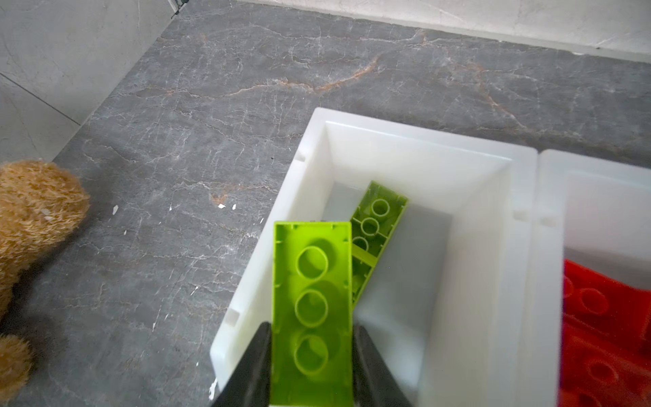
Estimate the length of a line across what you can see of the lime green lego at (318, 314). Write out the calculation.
Real span: about 3.1 cm
Endpoints: (273, 314), (352, 314)
Span in the image = 352 - 273 = 79 px
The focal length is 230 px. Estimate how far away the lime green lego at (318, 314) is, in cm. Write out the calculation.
Depth = focal length * real span / span in the image = 230 * 3.1 / 79 = 9.0 cm
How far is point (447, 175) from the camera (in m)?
0.137
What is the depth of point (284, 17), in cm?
31.6
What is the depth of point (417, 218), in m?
0.185
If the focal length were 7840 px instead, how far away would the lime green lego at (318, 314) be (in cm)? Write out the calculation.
Depth = focal length * real span / span in the image = 7840 * 3.1 / 79 = 307.6 cm
